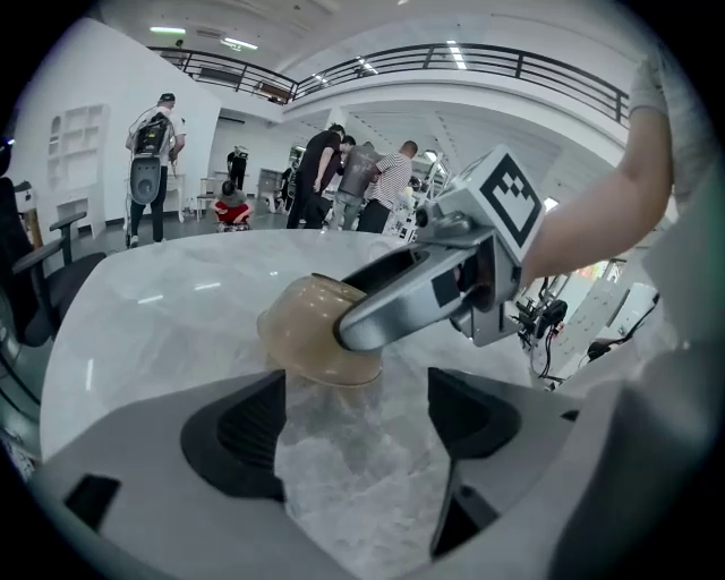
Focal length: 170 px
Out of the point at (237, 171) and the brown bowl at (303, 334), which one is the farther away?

Between the point at (237, 171) and the brown bowl at (303, 334), the one lying at greater depth is the point at (237, 171).

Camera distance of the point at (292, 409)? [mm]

The point at (292, 409) has a depth from the camera of 111 mm.

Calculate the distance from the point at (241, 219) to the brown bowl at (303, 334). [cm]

A string stretched from the point at (241, 219) to the brown bowl at (303, 334) would measure 272.3 cm.

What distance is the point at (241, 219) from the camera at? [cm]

The point at (241, 219) sits 202.5 cm from the camera.

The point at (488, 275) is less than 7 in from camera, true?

Yep

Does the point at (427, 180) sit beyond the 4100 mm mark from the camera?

Nope

